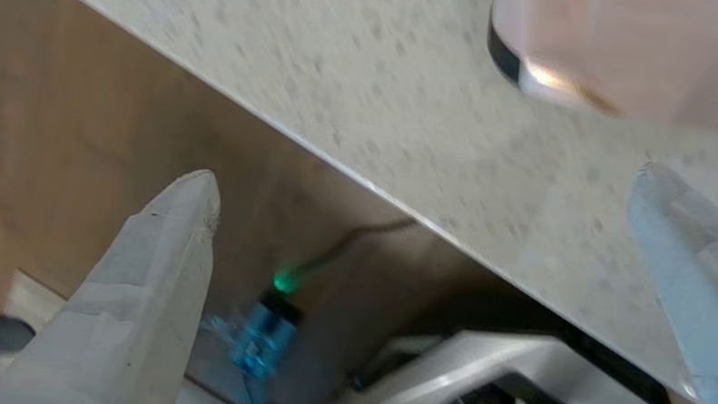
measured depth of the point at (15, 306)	154.5 cm
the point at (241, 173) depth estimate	111.7 cm
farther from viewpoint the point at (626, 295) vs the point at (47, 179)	the point at (47, 179)
